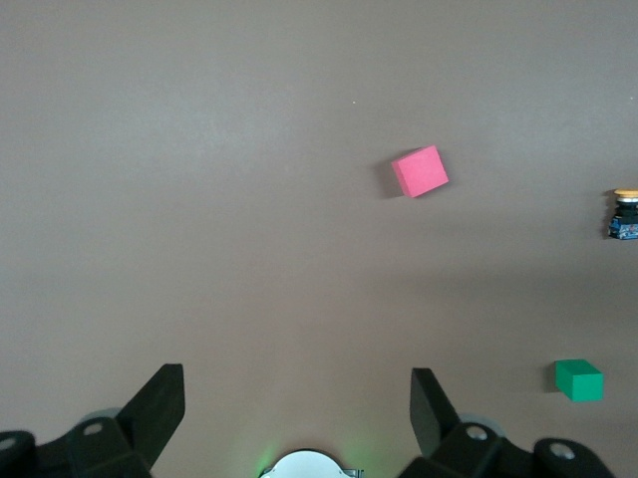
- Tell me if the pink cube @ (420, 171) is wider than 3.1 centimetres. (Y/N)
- Y
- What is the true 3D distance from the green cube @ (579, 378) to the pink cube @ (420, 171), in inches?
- roughly 17.7 inches
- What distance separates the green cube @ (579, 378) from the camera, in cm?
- It's about 64.6 centimetres away.
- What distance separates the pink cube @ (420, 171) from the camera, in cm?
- It's 57.3 centimetres away.
